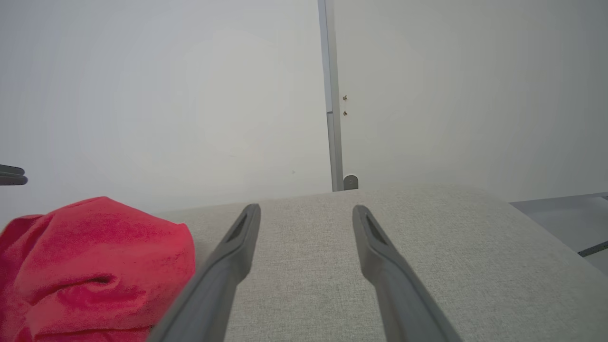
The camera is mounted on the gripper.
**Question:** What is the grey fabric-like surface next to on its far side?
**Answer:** It is next to a pale, upright wall or panel.

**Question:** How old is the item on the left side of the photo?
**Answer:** I can't tell its age from a photo.

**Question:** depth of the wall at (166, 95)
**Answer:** Depth: 55.0 cm.

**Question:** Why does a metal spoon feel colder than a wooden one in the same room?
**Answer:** Metal conducts heat away from your hand faster than wood does.

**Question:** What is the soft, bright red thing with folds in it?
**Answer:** It looks like a piece of folded or bunched-up red cloth, such as a towel or blanket.

